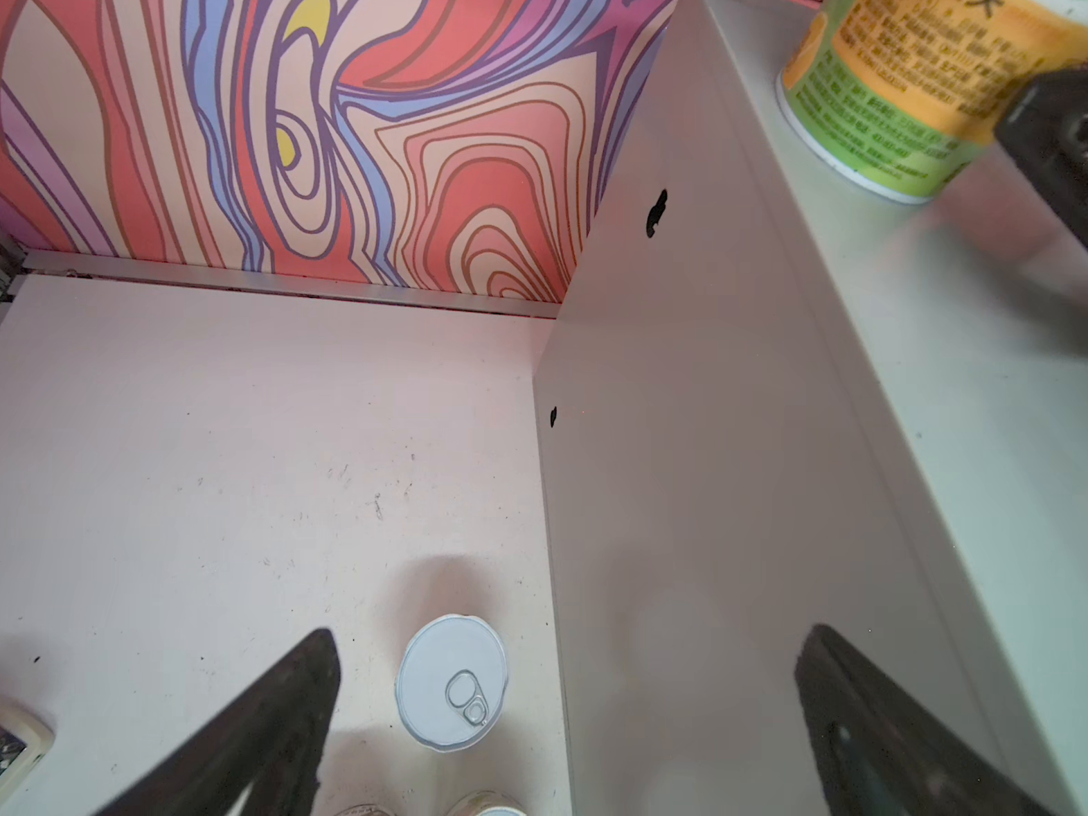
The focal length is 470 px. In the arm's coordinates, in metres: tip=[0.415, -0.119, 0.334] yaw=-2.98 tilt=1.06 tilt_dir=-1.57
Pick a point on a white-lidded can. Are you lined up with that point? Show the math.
White-lidded can: pixel (453, 664)
Where the gripper would land if it went straight down: (452, 698)
Gap right in the picture ~ -0.001 m
Gap up in the picture ~ 0.017 m
Picture right, in the arm's axes = (cos(yaw), sin(yaw)) = (cos(-2.98), sin(-2.98)) = (-0.987, -0.161)
Picture up, in the arm's axes = (-sin(yaw), cos(yaw)) = (0.161, -0.987)
Move = gap right * picture right + gap up * picture up = -0.001 * (-0.987, -0.161) + 0.017 * (0.161, -0.987) = (0.004, -0.017) m
Target = tip + move = (0.415, -0.119) + (0.004, -0.017) = (0.419, -0.136) m
Distance to move = sqrt(0.004**2 + (-0.017)**2) = 0.017 m
Lined up (within 0.02 m)? 0.017 < 0.02, so yes
